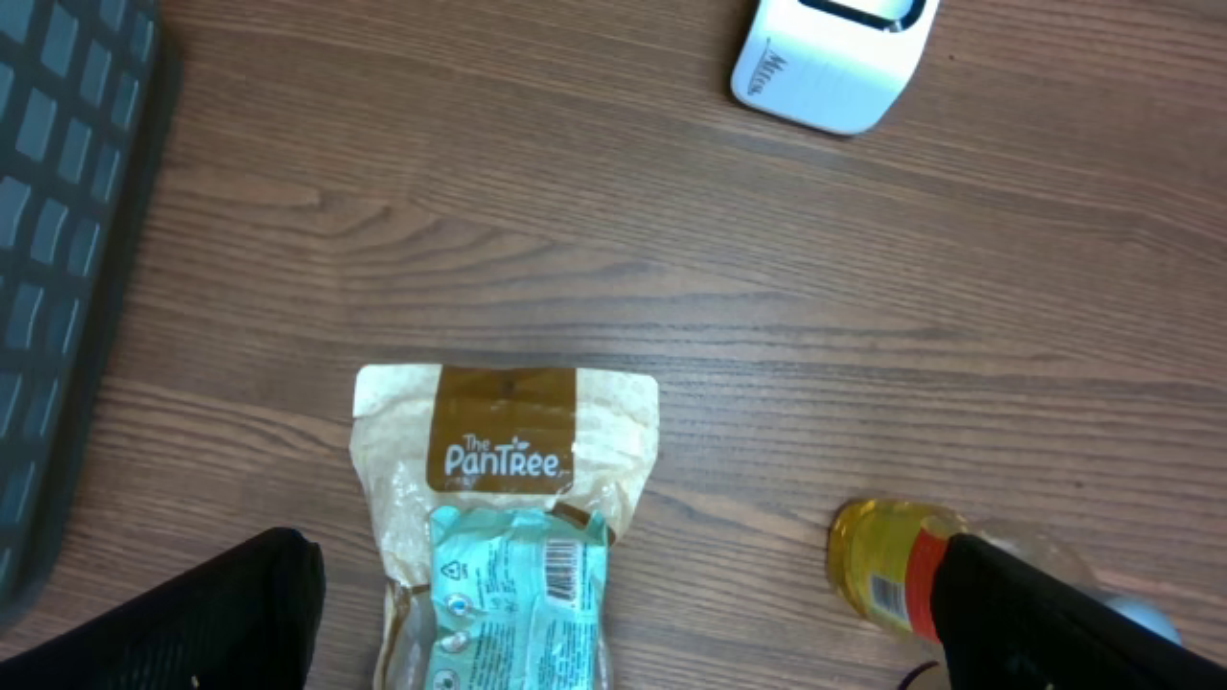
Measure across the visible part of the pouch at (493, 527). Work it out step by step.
Physical size ≈ 12.2 cm
Opposite edges: (372, 527), (627, 527)
Size in pixels = 627 − 372 = 255 px
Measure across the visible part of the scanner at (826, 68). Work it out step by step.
Physical size ≈ 9.4 cm
Opposite edges: (733, 68), (915, 68)
Size in pixels = 915 − 733 = 182 px
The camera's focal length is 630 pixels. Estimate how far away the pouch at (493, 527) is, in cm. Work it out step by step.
Distance = focal length × physical size / size in pixels = 630 × 12.2 / 255 = 30.1 cm
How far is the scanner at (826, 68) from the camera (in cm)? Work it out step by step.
Distance = focal length × physical size / size in pixels = 630 × 9.4 / 182 = 32.5 cm
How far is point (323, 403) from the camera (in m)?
0.328
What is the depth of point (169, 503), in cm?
31.4
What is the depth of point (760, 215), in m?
0.367
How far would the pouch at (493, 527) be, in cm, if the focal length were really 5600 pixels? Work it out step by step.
Distance = focal length × physical size / size in pixels = 5600 × 12.2 / 255 = 267.9 cm
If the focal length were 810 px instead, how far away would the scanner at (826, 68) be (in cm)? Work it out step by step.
Distance = focal length × physical size / size in pixels = 810 × 9.4 / 182 = 41.8 cm
